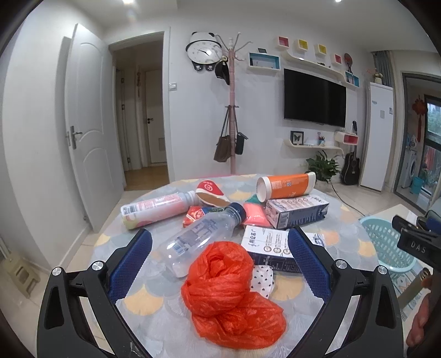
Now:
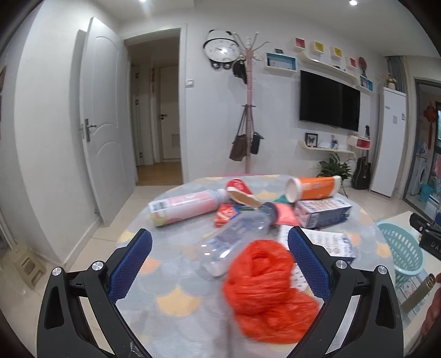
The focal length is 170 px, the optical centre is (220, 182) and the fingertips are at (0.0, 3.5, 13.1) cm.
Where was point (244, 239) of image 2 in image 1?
[206, 241]
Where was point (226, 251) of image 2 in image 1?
[186, 253]
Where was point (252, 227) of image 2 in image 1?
[214, 228]
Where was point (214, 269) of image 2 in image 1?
[177, 270]
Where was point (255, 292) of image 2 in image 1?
[209, 294]
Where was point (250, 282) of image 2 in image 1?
[205, 284]
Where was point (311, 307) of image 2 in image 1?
[273, 312]
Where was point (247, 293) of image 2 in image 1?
[201, 295]
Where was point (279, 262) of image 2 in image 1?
[235, 264]
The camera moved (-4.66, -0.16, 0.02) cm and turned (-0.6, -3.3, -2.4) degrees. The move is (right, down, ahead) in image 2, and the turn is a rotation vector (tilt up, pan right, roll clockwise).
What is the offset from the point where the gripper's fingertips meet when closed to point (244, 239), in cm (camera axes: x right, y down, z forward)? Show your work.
Same point in image 1: (206, 241)
Lens distortion: too large to triangulate
Estimated depth ≈ 23.5 cm
Right of the camera ≈ 3.4 cm
Down from the camera ≈ 8.2 cm
Offset = (right, down, depth) - fingertips = (3.4, 8.2, 23.5) - (0.0, 3.5, 13.1) = (3.4, 4.7, 10.4) cm
If I closed now, would that point be between the fingertips? no
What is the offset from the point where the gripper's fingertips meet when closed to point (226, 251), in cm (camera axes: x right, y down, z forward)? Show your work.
Same point in image 1: (186, 253)
Lens distortion: too large to triangulate
Estimated depth ≈ 21.9 cm
Right of the camera ≈ 0.8 cm
Down from the camera ≈ 9.4 cm
Offset = (right, down, depth) - fingertips = (0.8, 9.4, 21.9) - (0.0, 3.5, 13.1) = (0.8, 5.9, 8.8) cm
If I closed now, would that point be between the fingertips? no
